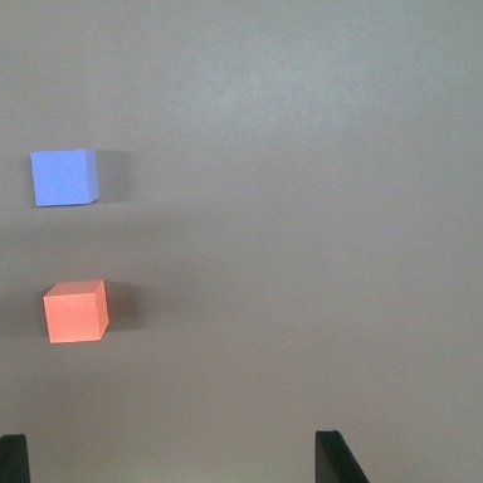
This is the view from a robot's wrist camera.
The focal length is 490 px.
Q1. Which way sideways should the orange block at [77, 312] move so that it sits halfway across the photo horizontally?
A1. right

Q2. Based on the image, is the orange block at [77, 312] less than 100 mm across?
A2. yes

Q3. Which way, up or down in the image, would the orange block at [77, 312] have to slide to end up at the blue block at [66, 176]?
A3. up

